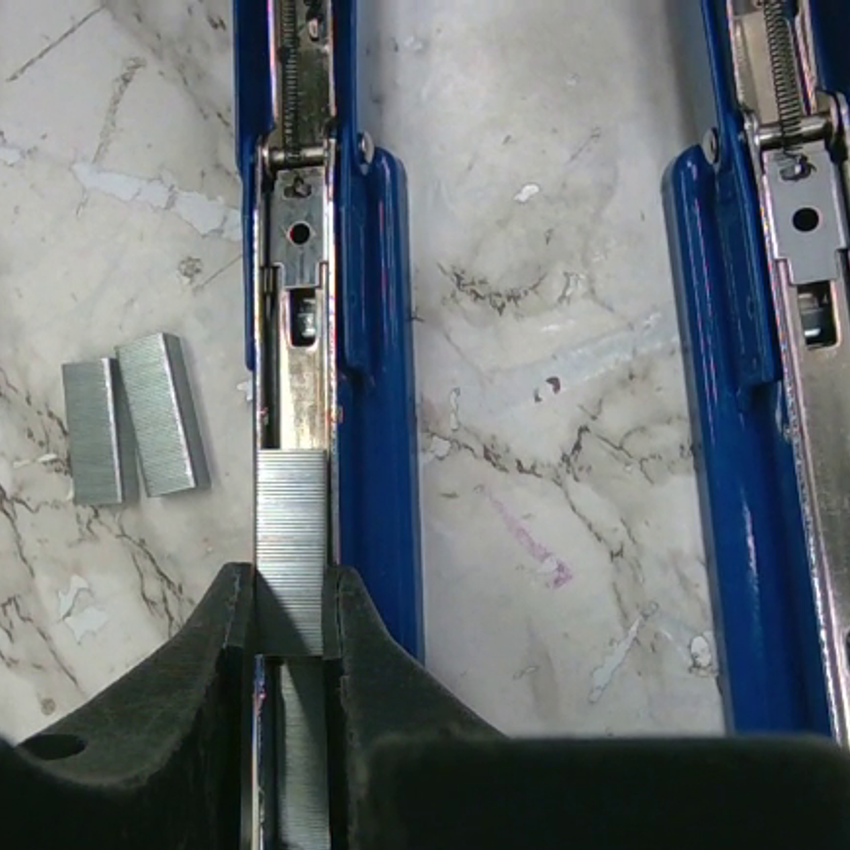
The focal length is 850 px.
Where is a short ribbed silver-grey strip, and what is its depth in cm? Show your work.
Pixel: (149, 357)
Edge pixels: (146, 337), (179, 491)
Span in pixels = sqrt((179 - 146)^2 + (491 - 337)^2) = 157 px
True span ≈ 3.5 cm
Depth = focal length * true span / span in pixels = 850 * 3.5 / 157 = 18.9 cm
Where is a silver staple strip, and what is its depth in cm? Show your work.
Pixel: (292, 471)
Edge pixels: (291, 451), (291, 655)
Span in pixels = 655 - 451 = 204 px
True span ≈ 3.6 cm
Depth = focal length * true span / span in pixels = 850 * 3.6 / 204 = 15.0 cm
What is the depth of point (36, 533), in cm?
20.5
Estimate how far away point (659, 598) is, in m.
0.170
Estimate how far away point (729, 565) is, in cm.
16.0
